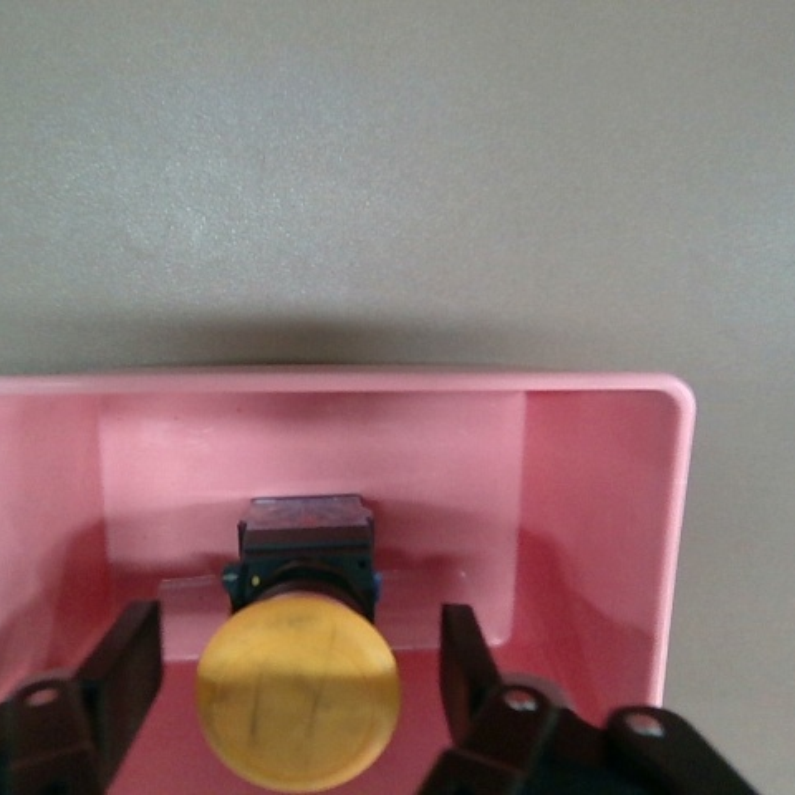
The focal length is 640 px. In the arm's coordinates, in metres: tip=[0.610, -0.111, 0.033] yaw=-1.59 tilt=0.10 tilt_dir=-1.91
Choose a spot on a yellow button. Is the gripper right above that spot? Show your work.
Yellow button: at (297, 703)
Where the gripper would land: (304, 633)
Offset right in the image: about -0.002 m
Offset up in the image: about 0.012 m (as if seen from straight overhead; perspective puts the point's pixel below the landing spot)
Image right, in the arm's axes = (cos(yaw), sin(yaw)) = (cos(-1.59), sin(-1.59)) = (-0.019, -1.000)
Image up, in the arm's axes = (-sin(yaw), cos(yaw)) = (1.000, -0.019)
Move = offset right * image right + offset up * image up = -0.002 * (-0.019, -1.000) + 0.012 * (1.000, -0.019) = (0.012, 0.002) m
New position = tip + move = (0.610, -0.111) + (0.012, 0.002) = (0.622, -0.109) m
Distance to move = sqrt(0.012^2 + 0.002^2) = 0.012 m
Lined up (within 0.02 m)? 0.012 < 0.02, so yes
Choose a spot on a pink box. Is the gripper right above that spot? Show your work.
Pink box: at (310, 386)
Where the gripper would land: (304, 633)
Offset right in the image: about 0.002 m
Offset up in the image: about 0.067 m
Image right, in the arm's axes = (cos(yaw), sin(yaw)) = (cos(-1.59), sin(-1.59)) = (-0.019, -1.000)
Image up, in the arm's axes = (-sin(yaw), cos(yaw)) = (1.000, -0.019)
Move = offset right * image right + offset up * image up = 0.002 * (-0.019, -1.000) + 0.067 * (1.000, -0.019) = (0.067, -0.003) m
New position = tip + move = (0.610, -0.111) + (0.067, -0.003) = (0.677, -0.114) m
Distance to move = sqrt(0.067^2 + (-0.003)^2) = 0.067 m
Lined up (within 0.02 m)? 0.067 >= 0.02, so no
